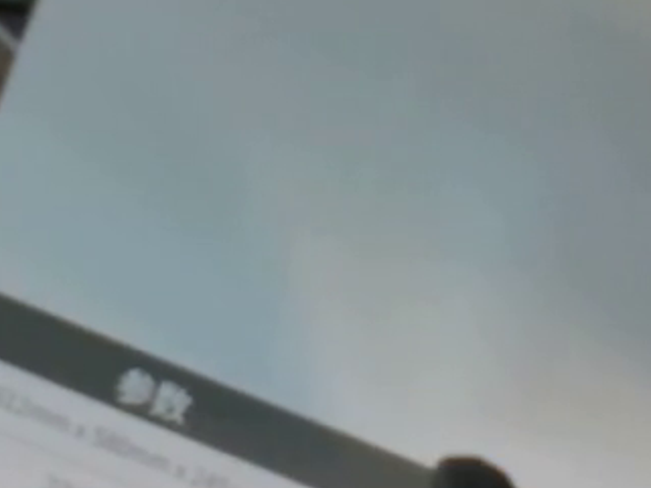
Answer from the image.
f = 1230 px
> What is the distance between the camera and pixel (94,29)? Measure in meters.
approximately 0.150m
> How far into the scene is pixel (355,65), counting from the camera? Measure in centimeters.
approximately 14.7cm
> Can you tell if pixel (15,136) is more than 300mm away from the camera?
nope
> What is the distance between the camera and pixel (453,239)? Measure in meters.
approximately 0.146m
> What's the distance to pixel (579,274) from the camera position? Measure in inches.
approximately 5.7in
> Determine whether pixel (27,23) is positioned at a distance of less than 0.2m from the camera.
yep
